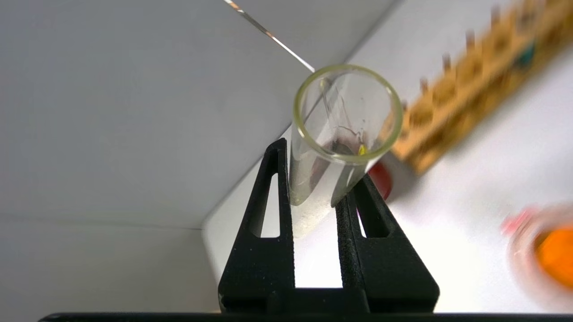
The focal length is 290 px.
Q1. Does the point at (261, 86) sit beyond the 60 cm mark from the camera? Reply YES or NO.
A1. NO.

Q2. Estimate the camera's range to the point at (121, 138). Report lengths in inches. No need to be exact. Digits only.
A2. 15

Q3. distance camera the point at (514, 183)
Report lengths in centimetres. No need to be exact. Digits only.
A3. 30

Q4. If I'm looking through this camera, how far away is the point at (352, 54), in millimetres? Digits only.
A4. 467

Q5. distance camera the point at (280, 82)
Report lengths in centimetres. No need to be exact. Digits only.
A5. 45

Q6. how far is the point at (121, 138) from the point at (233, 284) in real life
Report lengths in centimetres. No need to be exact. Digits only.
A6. 39

